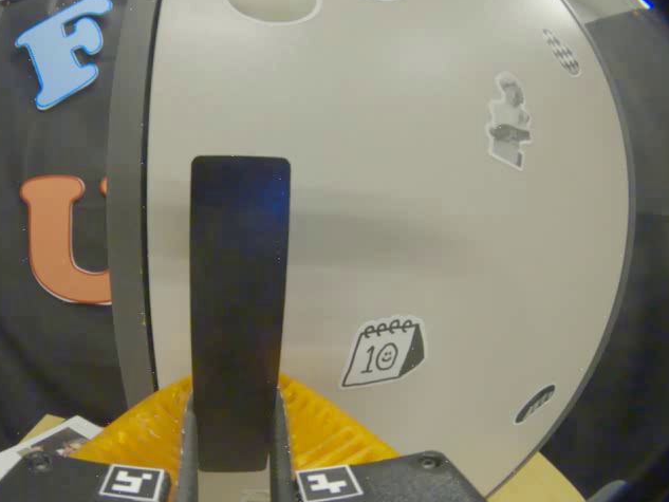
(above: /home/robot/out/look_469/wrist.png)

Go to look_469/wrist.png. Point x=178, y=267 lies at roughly 14.8 cm from the camera.
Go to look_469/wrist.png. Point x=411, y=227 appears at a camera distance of 18.5 cm.
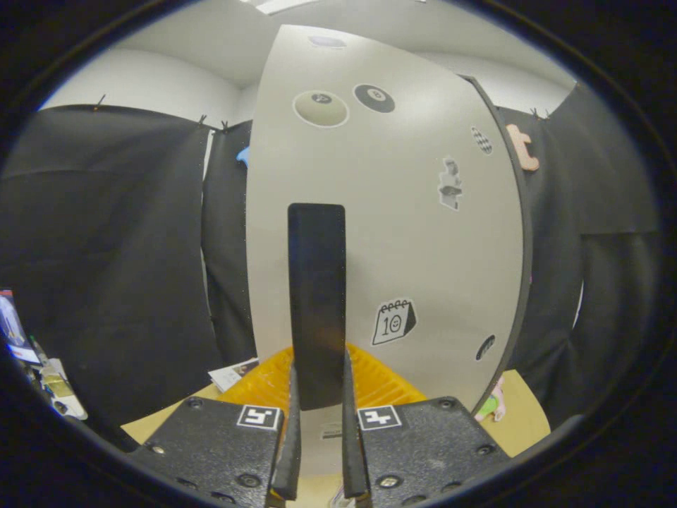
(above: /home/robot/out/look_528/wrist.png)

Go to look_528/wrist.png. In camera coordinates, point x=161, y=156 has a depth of 69.5 cm.
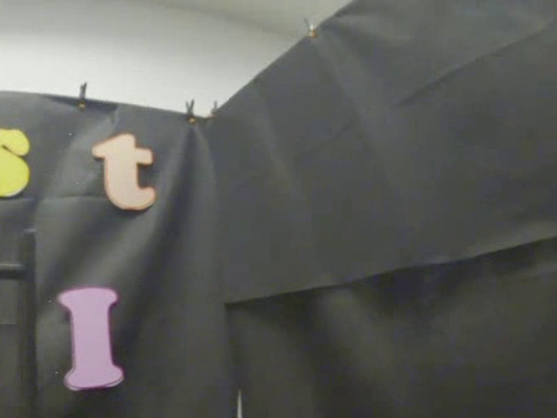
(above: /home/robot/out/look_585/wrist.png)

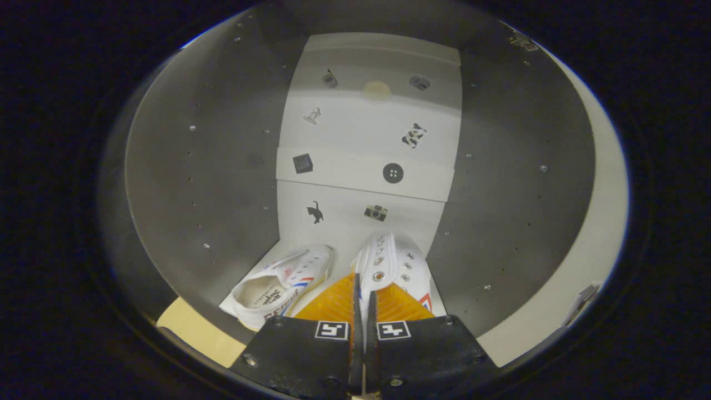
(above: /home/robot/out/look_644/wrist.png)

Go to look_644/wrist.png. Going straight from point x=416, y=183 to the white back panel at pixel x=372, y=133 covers 14.4 cm.
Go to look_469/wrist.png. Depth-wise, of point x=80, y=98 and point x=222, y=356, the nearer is point x=222, y=356.
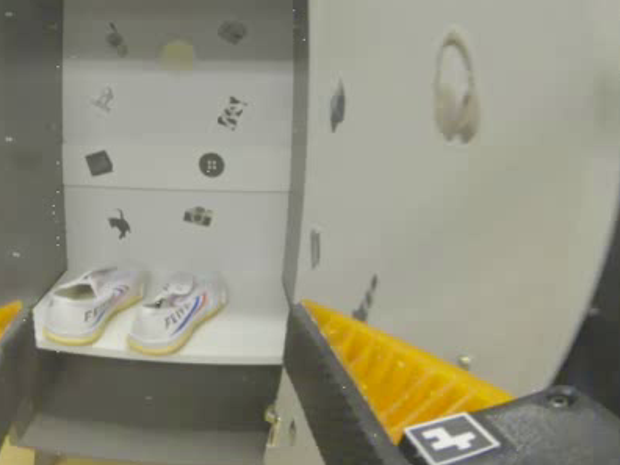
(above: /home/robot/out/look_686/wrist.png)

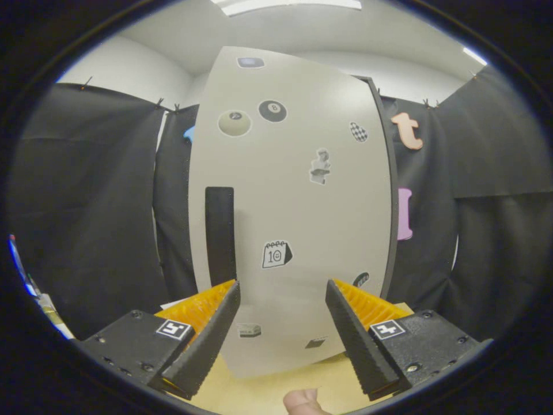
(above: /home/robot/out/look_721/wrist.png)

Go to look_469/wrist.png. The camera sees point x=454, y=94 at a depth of 18.3 cm.
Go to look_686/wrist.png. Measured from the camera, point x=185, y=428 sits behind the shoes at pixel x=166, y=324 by 10.5 cm.
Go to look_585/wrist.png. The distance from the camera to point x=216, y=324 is 118.2 cm.
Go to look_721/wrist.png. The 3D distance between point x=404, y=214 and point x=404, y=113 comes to 68.0 cm.
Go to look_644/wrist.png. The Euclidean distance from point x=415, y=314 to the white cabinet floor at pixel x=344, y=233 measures 32.1 cm.
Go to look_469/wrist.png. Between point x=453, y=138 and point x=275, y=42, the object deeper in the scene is point x=453, y=138.
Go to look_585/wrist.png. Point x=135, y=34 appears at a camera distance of 160.4 cm.
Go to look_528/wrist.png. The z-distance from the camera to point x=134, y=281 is 62.5 cm.
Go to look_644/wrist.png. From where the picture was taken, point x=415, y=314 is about 8.1 cm away.
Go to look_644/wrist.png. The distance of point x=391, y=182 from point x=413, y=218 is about 10.1 cm.
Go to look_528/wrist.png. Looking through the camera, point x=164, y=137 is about 68.0 cm away.
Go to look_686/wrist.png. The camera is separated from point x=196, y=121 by 73.0 cm.
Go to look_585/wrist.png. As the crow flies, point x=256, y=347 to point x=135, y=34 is 149.6 cm.
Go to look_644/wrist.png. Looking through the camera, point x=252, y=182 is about 28.2 cm away.
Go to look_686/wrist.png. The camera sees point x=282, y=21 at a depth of 69.7 cm.
